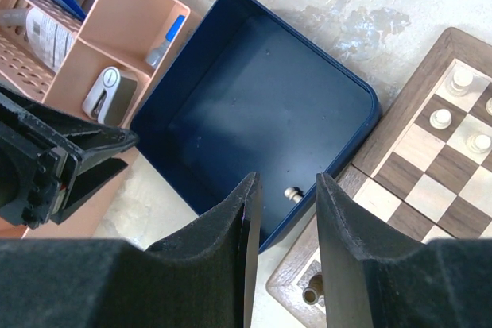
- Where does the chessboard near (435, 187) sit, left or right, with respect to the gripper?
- Right
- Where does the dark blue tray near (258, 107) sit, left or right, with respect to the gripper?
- Left
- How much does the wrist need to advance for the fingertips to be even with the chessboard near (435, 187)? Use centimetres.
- 6.7 centimetres
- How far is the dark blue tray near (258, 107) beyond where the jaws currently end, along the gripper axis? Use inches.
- 6.9 inches
